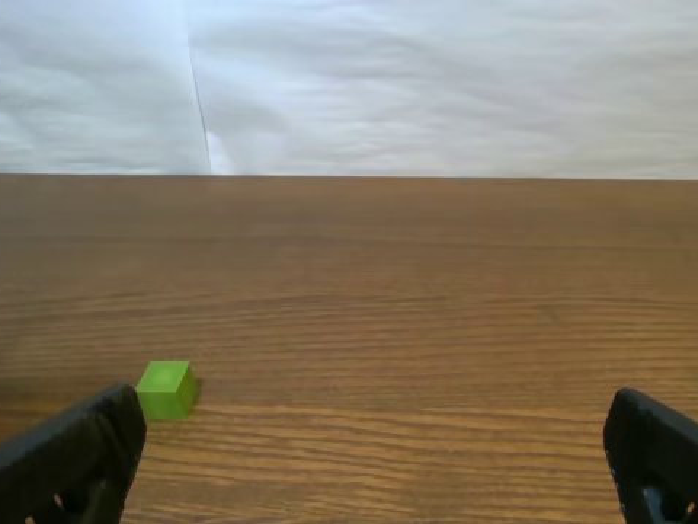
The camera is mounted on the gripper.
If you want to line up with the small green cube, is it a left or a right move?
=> Left.
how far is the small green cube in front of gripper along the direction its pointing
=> 14.4 centimeters.
